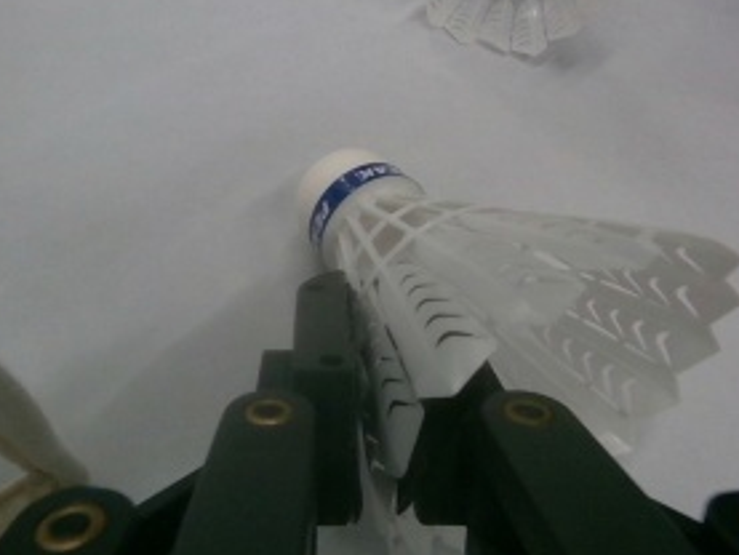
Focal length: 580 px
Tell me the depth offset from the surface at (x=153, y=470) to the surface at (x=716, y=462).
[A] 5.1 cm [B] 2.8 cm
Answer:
[B]
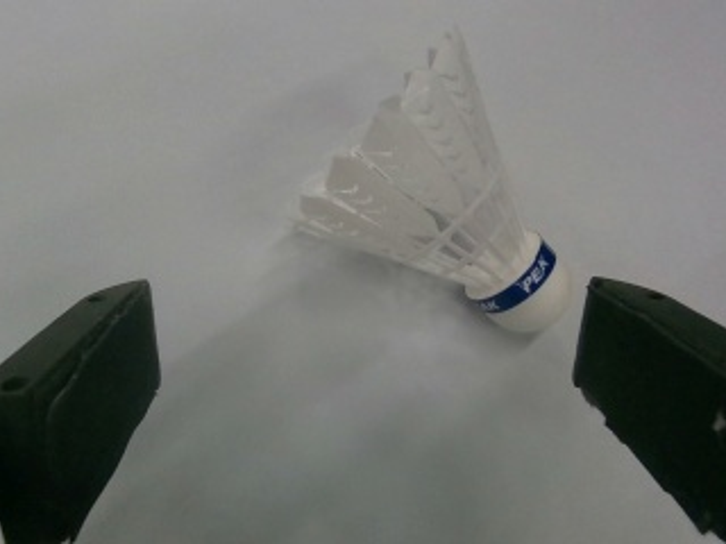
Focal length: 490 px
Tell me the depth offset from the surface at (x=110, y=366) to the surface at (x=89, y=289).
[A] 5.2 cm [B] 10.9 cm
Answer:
[A]
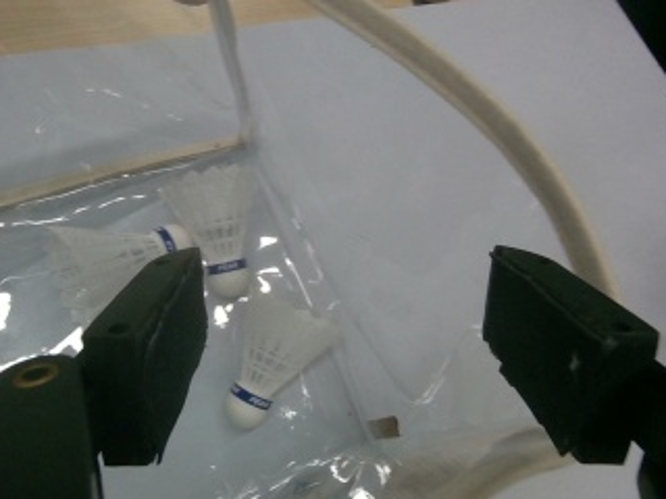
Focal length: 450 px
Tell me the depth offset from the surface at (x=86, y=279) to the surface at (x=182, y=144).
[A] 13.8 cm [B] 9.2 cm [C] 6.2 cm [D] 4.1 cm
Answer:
[B]
